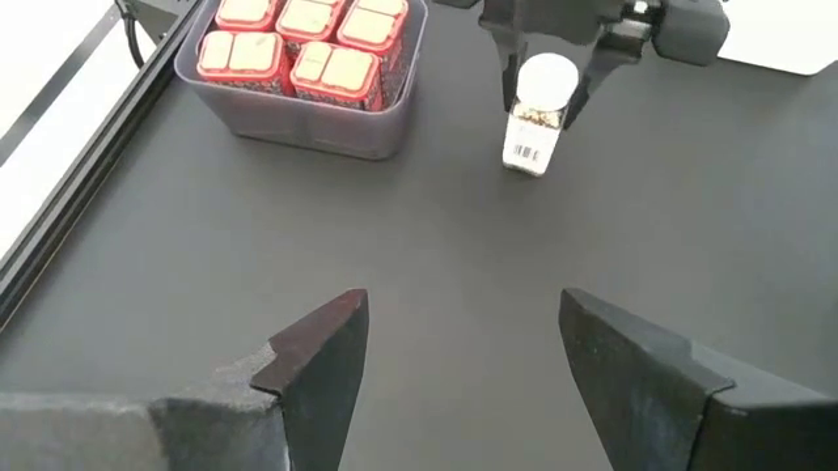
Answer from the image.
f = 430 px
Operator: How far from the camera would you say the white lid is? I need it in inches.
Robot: Depth: 12 in.
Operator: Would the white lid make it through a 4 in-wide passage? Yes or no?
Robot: yes
